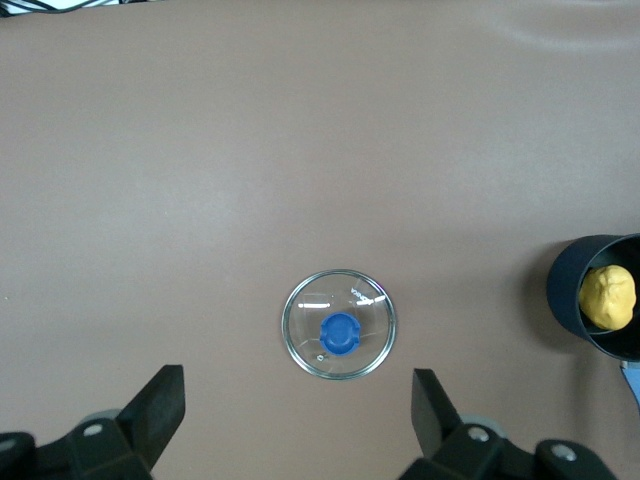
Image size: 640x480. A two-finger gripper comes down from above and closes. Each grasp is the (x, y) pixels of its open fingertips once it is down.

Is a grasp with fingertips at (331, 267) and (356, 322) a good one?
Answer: No

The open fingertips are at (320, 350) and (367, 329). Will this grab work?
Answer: Yes

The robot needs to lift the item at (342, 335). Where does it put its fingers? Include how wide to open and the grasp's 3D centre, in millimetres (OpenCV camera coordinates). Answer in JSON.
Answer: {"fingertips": [[313, 331], [366, 327]], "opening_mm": 77, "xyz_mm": [24, 124, 564]}

